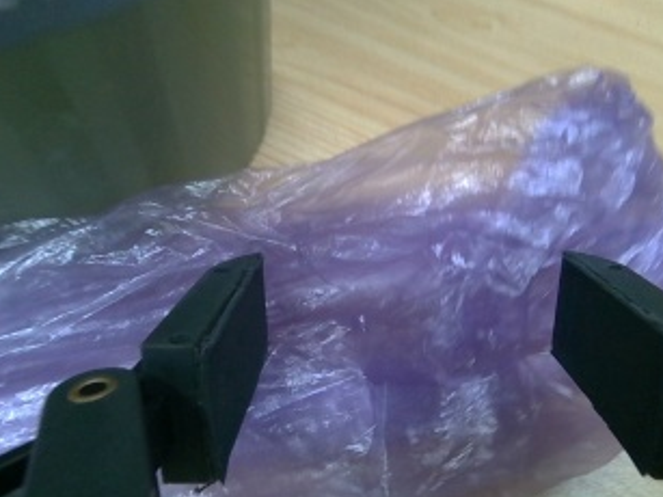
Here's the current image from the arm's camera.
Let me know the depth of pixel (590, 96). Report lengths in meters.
0.172

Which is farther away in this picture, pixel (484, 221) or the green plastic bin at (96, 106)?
pixel (484, 221)

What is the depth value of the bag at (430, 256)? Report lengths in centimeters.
11.8

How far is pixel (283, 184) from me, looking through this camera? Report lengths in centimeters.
14.0

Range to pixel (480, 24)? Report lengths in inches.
8.0

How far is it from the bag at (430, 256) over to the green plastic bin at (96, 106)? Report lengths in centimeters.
8.0

